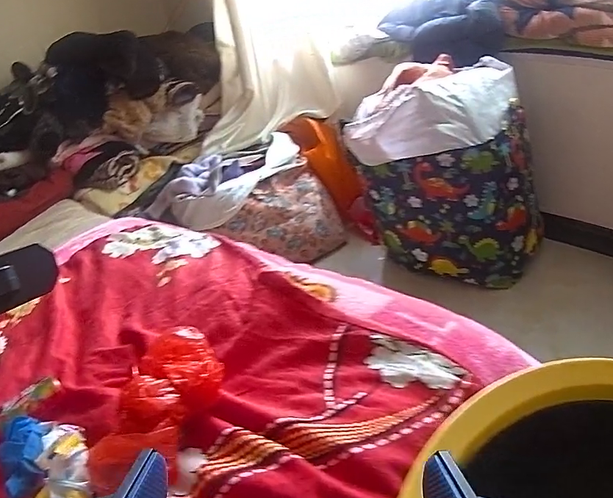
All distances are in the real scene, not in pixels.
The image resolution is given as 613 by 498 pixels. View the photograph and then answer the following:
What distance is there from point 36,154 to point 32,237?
55.9 centimetres

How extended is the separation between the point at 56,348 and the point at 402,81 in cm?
108.2

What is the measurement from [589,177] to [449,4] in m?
0.71

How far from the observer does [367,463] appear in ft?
0.83

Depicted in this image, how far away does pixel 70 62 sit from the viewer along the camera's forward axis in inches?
60.75

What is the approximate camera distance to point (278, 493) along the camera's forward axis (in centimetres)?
24.0

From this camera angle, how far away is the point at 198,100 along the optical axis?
1746mm

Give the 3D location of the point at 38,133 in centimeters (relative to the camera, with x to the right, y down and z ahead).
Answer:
(-101.7, -50.3, 149.7)

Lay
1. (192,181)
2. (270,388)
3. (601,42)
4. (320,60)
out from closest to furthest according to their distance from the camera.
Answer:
(270,388) → (601,42) → (192,181) → (320,60)

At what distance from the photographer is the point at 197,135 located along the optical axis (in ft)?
5.87

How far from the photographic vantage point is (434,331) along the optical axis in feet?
1.22

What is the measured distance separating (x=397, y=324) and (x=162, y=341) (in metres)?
0.20

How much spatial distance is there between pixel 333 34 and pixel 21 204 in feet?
4.52

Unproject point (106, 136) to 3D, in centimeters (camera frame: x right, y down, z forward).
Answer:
(-77.6, -47.7, 163.9)

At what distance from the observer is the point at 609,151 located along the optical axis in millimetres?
1112

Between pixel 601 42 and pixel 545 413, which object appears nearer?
pixel 545 413

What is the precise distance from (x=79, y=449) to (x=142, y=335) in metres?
0.17

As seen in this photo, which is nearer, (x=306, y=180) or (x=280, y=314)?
(x=280, y=314)

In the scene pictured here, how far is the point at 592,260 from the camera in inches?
48.65

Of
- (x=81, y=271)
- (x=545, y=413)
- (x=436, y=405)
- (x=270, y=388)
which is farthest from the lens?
(x=81, y=271)

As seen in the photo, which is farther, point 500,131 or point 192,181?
point 192,181

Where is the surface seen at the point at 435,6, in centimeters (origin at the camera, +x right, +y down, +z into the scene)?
(43.3, -85.6, 135.1)

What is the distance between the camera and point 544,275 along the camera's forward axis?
48.67 inches
